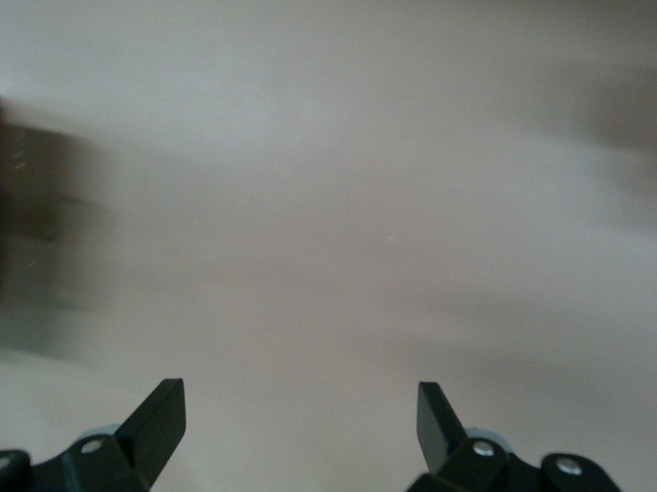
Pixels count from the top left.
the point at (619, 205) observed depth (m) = 0.511
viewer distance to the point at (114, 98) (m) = 0.566
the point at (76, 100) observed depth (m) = 0.573
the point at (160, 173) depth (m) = 0.575
